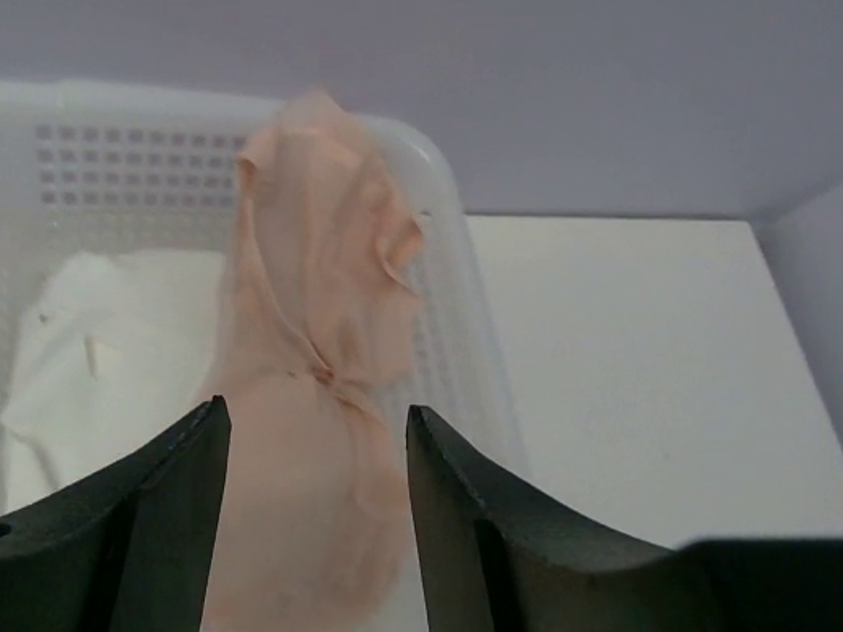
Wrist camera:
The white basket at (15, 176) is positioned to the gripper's left.
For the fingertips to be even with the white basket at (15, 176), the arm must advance 16.8 cm.
